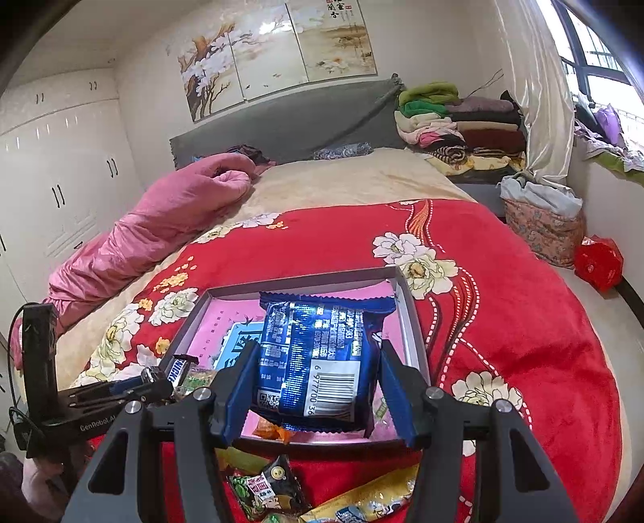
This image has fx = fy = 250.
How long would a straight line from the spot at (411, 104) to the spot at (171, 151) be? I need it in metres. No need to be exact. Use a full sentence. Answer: The segment joining the spot at (411, 104) and the spot at (171, 151) has a length of 2.3 metres.
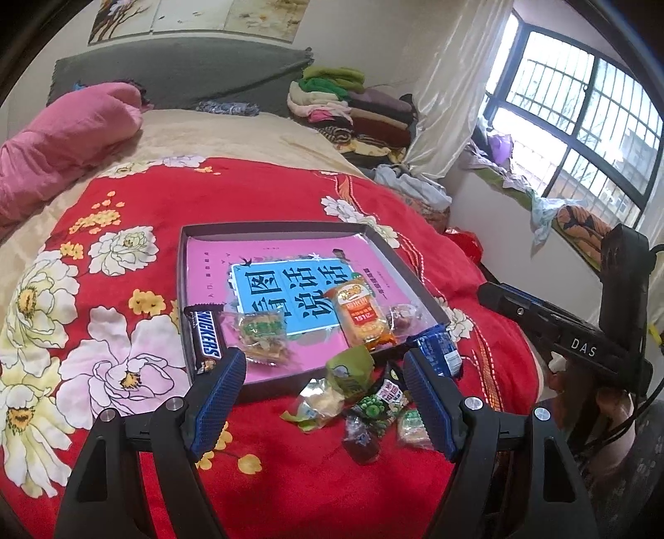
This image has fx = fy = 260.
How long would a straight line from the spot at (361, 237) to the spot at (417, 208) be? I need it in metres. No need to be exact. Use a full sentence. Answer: The segment joining the spot at (361, 237) and the spot at (417, 208) has a length of 1.2 metres.
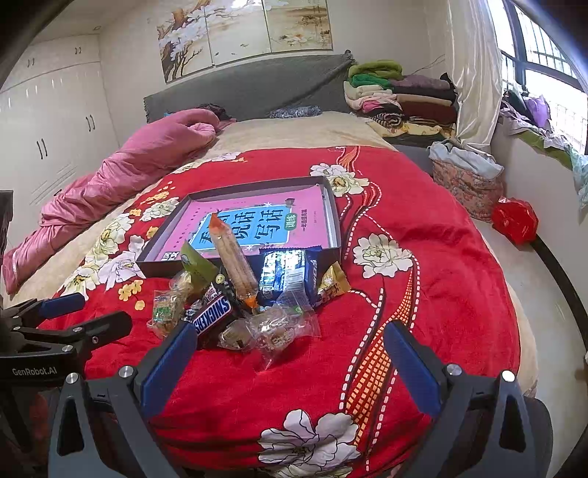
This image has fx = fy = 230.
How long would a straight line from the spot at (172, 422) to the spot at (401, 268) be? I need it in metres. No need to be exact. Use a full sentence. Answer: The segment joining the spot at (172, 422) and the spot at (401, 268) has a length of 0.3 metres.
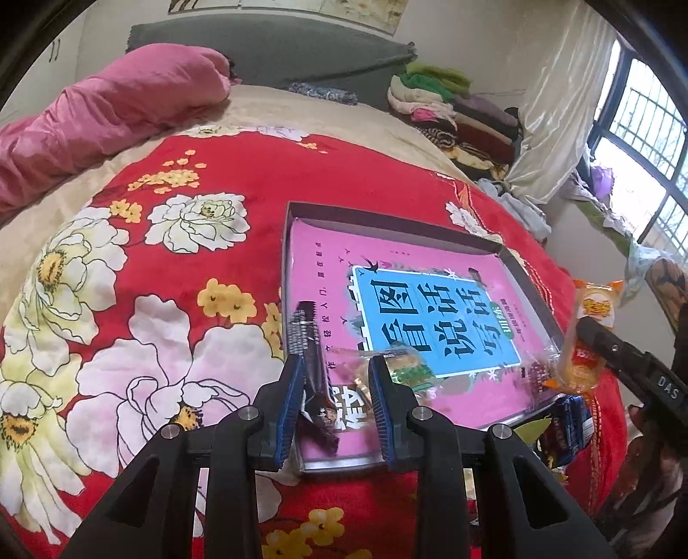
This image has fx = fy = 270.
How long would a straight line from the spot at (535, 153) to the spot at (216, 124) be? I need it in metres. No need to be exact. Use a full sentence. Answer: The segment joining the spot at (535, 153) and the spot at (216, 124) has a length of 1.7 metres.
